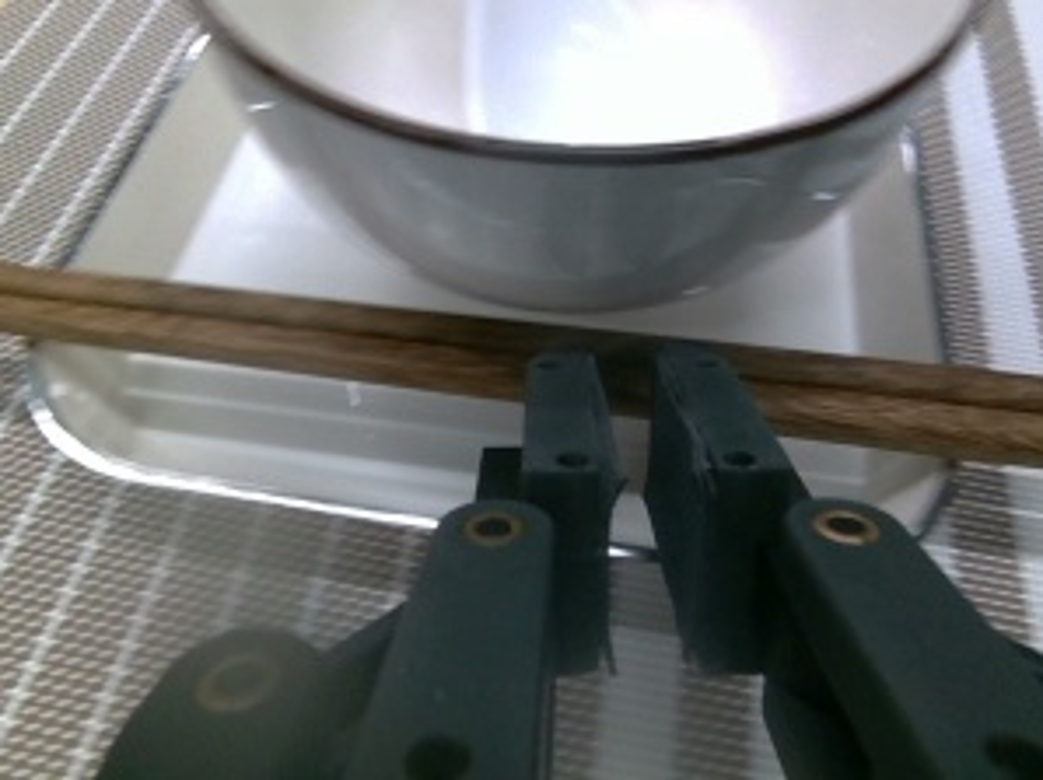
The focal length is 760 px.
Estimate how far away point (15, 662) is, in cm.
11.3
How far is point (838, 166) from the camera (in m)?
0.092
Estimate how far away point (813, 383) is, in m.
0.101
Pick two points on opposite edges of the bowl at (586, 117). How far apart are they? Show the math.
Actual span ≈ 8.2 cm
Opposite edges: (253, 125), (904, 125)
Apparent span = 904 − 253 = 651 px
